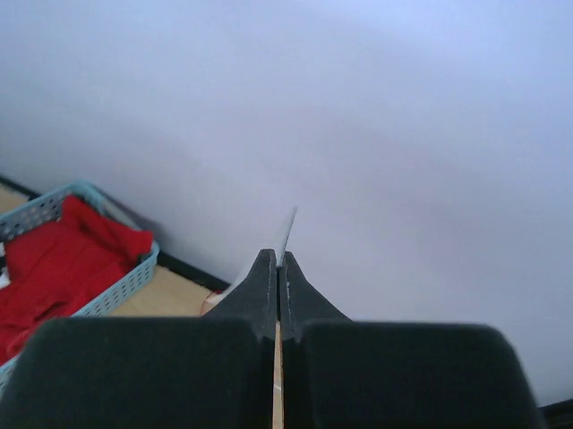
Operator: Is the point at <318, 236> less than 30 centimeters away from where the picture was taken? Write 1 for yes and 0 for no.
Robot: 0
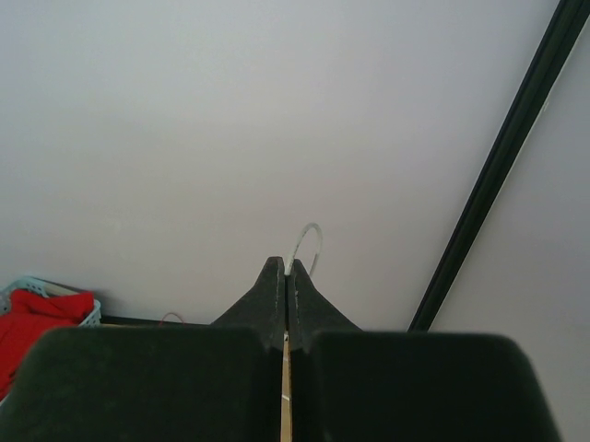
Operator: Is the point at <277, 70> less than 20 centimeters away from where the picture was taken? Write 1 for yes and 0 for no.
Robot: 0
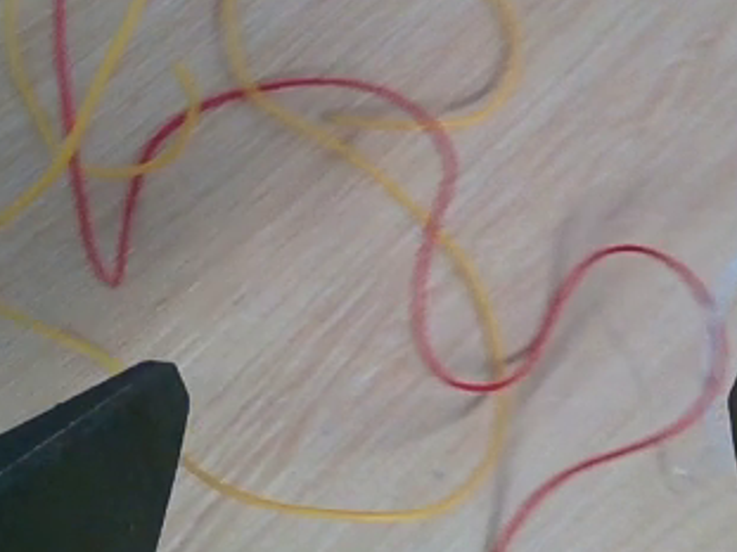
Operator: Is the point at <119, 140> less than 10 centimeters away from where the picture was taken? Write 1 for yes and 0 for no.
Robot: 0
